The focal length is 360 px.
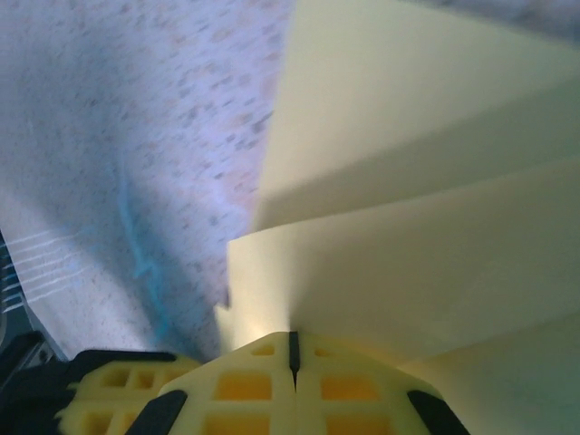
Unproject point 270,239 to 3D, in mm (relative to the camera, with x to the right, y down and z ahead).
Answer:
(-6, 5, 97)

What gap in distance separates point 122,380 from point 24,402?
0.03 m

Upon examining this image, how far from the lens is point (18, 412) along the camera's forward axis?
12.4cm

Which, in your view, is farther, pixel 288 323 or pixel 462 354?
pixel 288 323

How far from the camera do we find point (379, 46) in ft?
0.21

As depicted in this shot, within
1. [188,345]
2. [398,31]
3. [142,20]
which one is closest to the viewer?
[398,31]

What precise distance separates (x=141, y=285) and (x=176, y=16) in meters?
0.13

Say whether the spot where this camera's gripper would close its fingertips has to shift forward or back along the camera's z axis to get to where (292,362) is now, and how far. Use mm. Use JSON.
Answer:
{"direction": "back", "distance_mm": 20}

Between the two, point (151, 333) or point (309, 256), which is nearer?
point (309, 256)

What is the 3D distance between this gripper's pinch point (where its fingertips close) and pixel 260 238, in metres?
0.03

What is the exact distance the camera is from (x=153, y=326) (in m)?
0.19

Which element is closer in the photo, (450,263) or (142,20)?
(450,263)

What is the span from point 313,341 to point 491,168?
0.173 ft

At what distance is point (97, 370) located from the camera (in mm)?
140

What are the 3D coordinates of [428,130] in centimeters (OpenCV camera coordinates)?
(2.5, -1.6, 6.4)

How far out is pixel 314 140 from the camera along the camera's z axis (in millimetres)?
81

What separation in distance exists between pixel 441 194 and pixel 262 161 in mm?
48

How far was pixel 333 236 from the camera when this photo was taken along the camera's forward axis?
8.3cm

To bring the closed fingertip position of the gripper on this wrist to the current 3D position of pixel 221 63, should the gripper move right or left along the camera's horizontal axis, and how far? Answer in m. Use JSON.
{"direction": "left", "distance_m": 0.020}

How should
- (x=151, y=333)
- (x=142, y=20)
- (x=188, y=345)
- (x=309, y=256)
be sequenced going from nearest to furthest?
(x=309, y=256), (x=142, y=20), (x=188, y=345), (x=151, y=333)

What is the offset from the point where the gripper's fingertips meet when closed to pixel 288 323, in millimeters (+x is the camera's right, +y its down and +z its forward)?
(-2, -6, 5)

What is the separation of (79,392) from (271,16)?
0.460ft

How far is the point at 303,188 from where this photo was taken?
0.289 feet

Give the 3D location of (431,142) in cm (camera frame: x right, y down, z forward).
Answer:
(2.5, -1.4, 6.4)

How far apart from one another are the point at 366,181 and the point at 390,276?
2.1 centimetres

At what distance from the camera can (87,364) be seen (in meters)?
0.14

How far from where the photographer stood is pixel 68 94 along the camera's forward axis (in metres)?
0.18
